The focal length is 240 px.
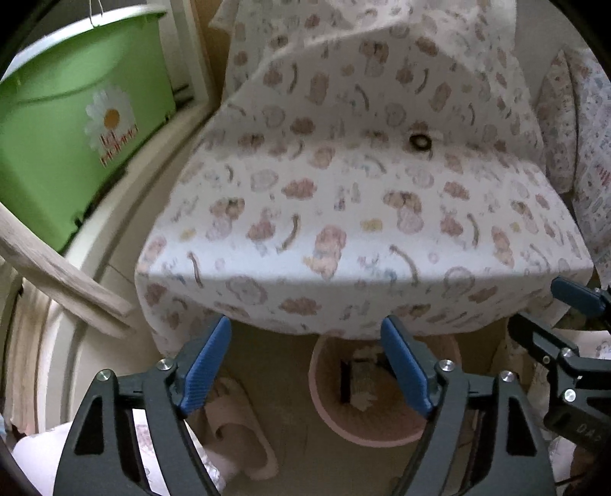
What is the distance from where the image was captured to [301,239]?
18.7cm

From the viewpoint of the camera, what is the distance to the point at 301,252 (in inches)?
7.07

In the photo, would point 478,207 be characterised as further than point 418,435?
No

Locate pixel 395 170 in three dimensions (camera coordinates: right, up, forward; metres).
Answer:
(0.099, 0.091, 0.230)

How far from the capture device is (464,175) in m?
0.221

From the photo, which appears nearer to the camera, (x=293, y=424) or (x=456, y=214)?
(x=456, y=214)

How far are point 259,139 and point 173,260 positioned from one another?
0.657ft

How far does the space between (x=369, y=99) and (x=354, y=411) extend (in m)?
0.566

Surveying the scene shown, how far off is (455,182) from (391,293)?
0.159 metres

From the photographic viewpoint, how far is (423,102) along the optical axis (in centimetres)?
23.8

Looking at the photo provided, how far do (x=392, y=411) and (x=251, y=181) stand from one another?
0.493m

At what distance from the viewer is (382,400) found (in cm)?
43.1

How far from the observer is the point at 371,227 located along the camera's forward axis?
0.187 meters

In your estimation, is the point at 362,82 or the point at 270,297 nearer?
the point at 270,297

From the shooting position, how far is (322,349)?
0.332 metres

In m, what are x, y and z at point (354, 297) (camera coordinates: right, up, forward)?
(0.039, -0.032, 0.174)

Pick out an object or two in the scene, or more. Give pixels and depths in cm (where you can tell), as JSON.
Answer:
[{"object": "green tub", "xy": [76, 126]}, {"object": "beige slipper", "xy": [244, 438], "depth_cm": 36.2}, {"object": "pink perforated trash basket", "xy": [328, 411], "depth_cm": 28.4}, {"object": "small black hair tie", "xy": [419, 142]}, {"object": "wooden slat", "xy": [57, 282]}, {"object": "patterned sheet", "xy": [343, 213], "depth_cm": 19.9}]

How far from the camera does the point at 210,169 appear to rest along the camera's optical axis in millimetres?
265
